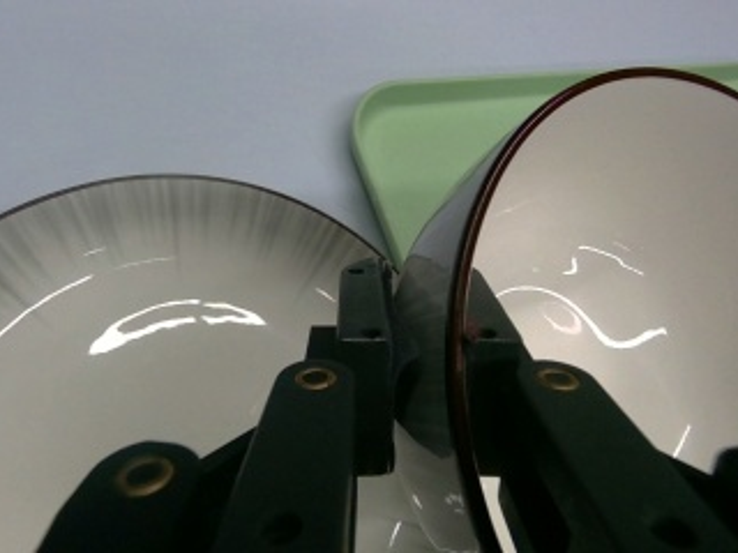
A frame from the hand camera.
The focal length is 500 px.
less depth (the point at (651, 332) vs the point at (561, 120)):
the point at (561, 120)
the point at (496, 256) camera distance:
18.8 cm
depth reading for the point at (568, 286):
20.0 cm
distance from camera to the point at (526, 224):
18.7 cm
